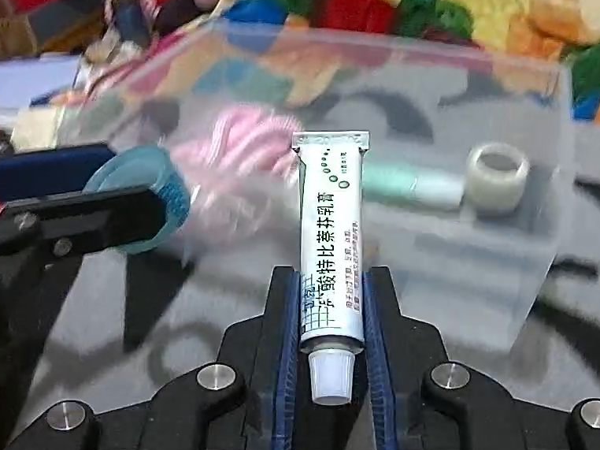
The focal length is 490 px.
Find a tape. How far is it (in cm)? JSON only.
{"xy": [175, 198], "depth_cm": 16.0}
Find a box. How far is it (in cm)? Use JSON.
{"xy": [557, 193], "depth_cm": 18.4}
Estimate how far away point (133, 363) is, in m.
0.210
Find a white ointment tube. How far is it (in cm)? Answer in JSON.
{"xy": [331, 240], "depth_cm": 12.3}
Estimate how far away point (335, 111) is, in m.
0.354
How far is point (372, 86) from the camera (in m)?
0.327
